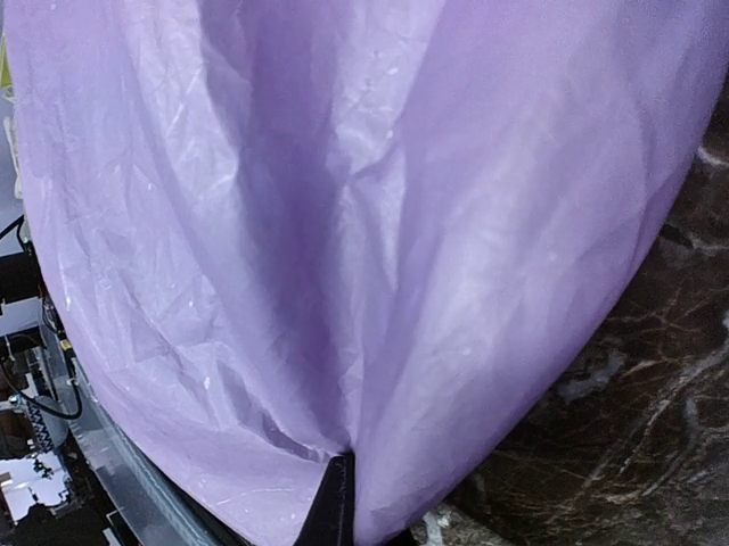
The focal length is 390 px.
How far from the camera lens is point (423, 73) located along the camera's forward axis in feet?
0.204

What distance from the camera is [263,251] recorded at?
0.081 meters

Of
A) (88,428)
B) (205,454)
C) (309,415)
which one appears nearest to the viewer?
(309,415)

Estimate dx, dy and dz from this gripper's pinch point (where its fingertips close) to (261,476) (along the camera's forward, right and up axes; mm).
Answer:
(12, -28, -9)

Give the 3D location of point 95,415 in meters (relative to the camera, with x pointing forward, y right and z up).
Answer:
(0.360, -0.298, -0.163)

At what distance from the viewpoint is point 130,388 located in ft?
0.354

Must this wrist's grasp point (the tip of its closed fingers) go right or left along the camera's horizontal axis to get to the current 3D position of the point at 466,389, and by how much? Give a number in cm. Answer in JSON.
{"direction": "right", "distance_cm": 1.8}

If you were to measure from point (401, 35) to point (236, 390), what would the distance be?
0.301ft

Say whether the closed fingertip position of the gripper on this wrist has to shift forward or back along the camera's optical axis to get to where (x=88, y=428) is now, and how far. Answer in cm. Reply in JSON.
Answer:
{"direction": "forward", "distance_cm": 34.1}

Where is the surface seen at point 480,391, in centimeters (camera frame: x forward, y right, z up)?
(5.8, 2.0, -1.9)

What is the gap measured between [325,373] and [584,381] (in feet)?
0.186

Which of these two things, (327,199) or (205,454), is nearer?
(327,199)

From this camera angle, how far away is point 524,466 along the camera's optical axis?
0.076 meters

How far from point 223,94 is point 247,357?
61mm

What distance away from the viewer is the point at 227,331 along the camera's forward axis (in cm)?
9.3

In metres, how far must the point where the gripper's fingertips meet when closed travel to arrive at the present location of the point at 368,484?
0.027

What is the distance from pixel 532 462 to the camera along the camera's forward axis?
7.5 cm

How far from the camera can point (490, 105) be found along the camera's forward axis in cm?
5.3

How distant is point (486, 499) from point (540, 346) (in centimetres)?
5.6

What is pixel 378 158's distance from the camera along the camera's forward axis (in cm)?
7.2

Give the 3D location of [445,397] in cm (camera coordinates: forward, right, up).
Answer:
(6.0, 1.5, -2.0)

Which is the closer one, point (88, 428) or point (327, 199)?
point (327, 199)

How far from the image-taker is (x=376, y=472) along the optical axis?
6.8 cm

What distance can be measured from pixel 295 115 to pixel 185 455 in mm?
111

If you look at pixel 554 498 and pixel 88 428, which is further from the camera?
pixel 88 428

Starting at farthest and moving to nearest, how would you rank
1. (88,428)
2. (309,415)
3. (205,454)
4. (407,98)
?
(88,428)
(205,454)
(309,415)
(407,98)

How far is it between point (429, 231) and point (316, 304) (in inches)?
1.30
